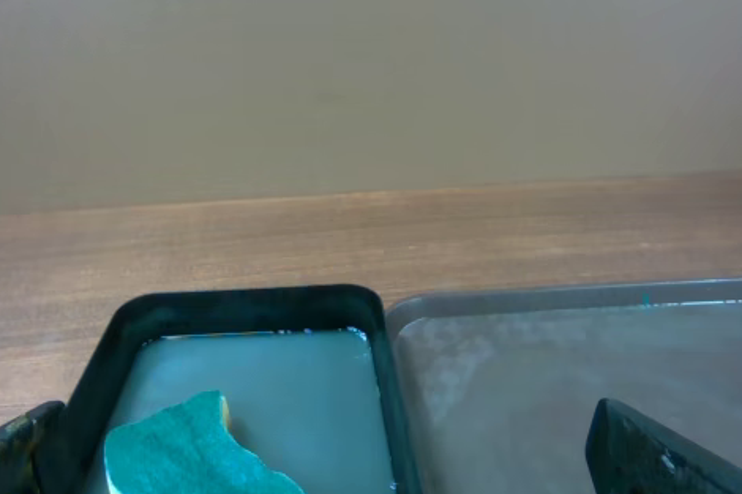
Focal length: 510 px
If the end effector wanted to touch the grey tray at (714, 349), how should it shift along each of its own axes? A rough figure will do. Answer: The gripper should go 11 inches to the right, 6 inches down and 9 inches forward.
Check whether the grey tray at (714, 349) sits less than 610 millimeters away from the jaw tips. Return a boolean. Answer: True
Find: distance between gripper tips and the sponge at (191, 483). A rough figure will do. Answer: I estimate 7 inches.
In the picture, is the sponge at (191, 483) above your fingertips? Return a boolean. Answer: False.
